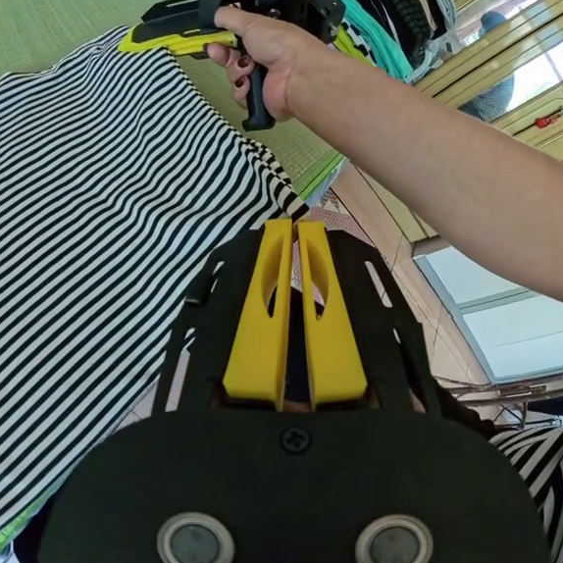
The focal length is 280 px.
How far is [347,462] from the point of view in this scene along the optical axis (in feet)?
0.163

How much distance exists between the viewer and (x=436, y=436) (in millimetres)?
51

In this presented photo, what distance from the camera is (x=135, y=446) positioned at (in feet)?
0.168

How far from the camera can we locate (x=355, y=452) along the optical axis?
51 mm

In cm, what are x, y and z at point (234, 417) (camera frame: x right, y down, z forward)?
(-1.0, 3.0, 5.8)

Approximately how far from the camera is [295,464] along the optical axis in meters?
0.050

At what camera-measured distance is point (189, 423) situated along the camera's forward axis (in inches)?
2.22

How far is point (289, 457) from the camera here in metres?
0.052

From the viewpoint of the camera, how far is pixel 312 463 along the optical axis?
0.050 meters

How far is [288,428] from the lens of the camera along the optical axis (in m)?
0.056
